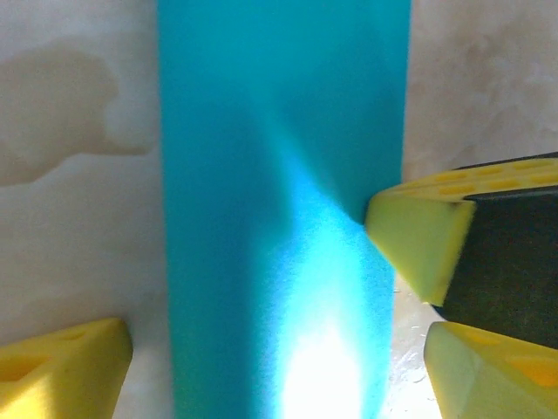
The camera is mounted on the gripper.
The camera is separated from the surface at [179, 200] by 4 inches.
The surface at [359, 282] lies at a distance from the surface at [179, 200] of about 3 inches.
The distance from the camera to the surface at [139, 169] comes out to 3 inches.
The camera is separated from the surface at [131, 313] by 4 inches.
The camera depth at the surface at [317, 175] is 4 inches.
